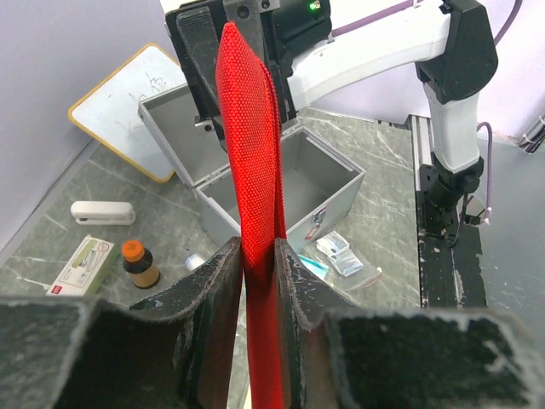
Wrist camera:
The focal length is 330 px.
Question: how far is it the spot at (185, 324) to the spot at (27, 196)
I need it in inches. No need to be exact. Digits only.
Answer: 28

Question: How far off is the spot at (478, 154) from whoever took this picture (inches)? No need to be exact. Digits only.
Answer: 22

Question: I'd like to know which is nearer the camera: the spot at (433, 76) or the spot at (185, 324).
Answer: spot at (185, 324)

Question: distance from camera to the spot at (73, 110) (inches)? No need to be exact. Digits only.
Answer: 23

